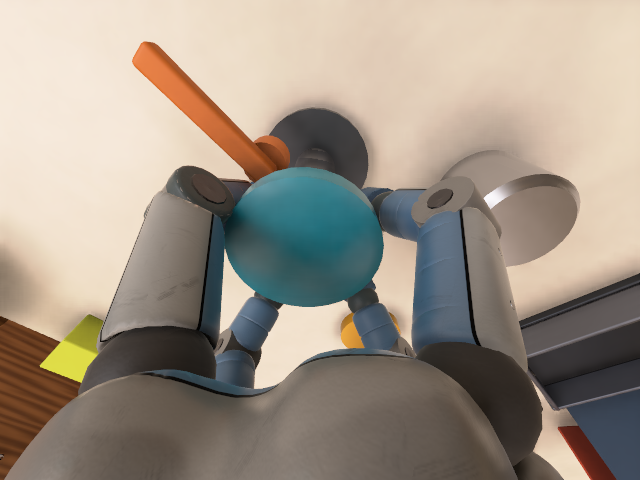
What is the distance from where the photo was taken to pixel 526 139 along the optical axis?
0.173m

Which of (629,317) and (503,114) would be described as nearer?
(503,114)

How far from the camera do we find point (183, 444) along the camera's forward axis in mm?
34

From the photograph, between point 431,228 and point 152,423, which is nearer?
point 152,423

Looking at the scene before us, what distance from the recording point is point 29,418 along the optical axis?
108.1 cm

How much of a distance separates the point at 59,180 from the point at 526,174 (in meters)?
0.326

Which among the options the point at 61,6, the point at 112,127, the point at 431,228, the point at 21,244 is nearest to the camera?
the point at 431,228

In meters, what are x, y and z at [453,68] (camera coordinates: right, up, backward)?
(0.081, 0.104, -0.152)

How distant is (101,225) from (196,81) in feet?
0.515

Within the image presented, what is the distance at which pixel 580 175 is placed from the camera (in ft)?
0.611

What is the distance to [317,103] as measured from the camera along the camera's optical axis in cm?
16.4

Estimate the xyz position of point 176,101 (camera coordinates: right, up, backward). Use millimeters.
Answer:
(-52, 51, -92)

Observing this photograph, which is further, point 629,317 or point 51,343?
point 51,343

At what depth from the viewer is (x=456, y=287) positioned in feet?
0.187

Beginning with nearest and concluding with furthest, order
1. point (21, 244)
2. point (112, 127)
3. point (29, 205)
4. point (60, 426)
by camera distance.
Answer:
1. point (60, 426)
2. point (112, 127)
3. point (29, 205)
4. point (21, 244)

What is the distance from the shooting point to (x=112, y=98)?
0.166 m

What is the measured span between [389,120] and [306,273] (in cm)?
12.8

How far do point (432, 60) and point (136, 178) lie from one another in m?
0.224

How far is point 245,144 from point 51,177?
206 mm

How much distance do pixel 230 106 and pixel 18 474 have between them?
7.12 inches

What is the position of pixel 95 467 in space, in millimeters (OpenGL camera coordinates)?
(-26, -27, -29)

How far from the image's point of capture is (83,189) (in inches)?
7.98

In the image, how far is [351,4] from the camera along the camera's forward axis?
0.137 metres
